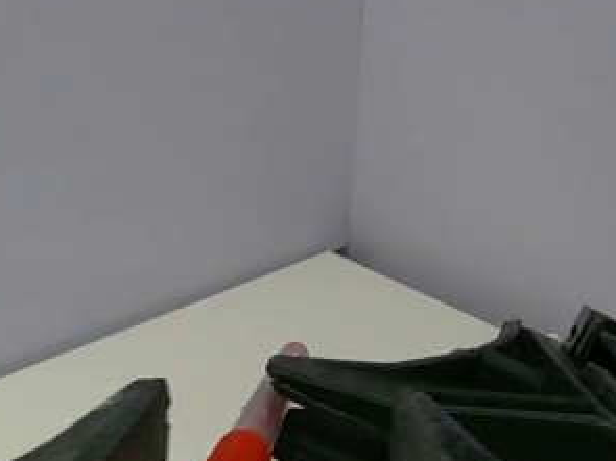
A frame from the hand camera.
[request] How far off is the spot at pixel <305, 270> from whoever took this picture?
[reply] 954 millimeters.
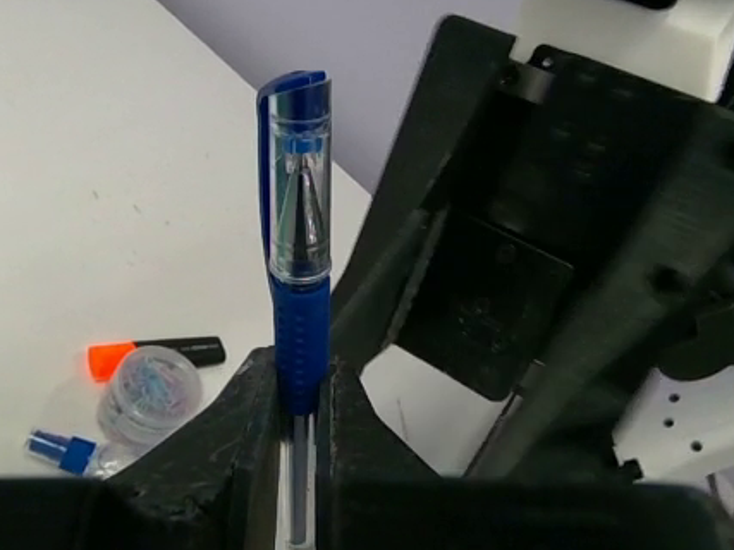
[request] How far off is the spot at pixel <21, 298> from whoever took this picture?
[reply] 482 millimeters.
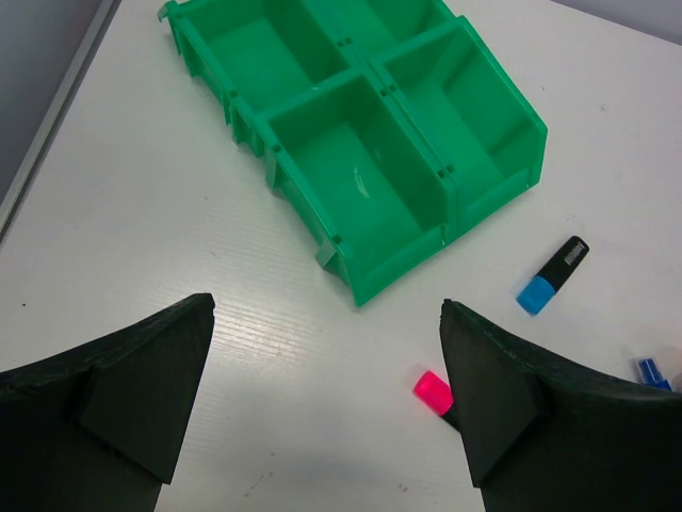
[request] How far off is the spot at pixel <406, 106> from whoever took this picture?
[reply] 367 millimeters.
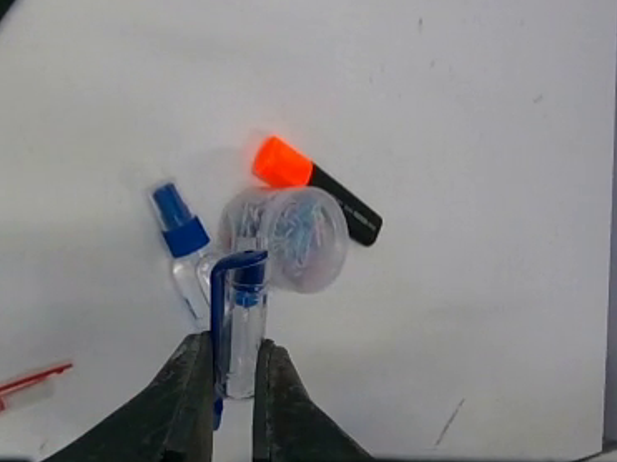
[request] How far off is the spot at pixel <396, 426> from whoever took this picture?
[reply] 481 millimeters.
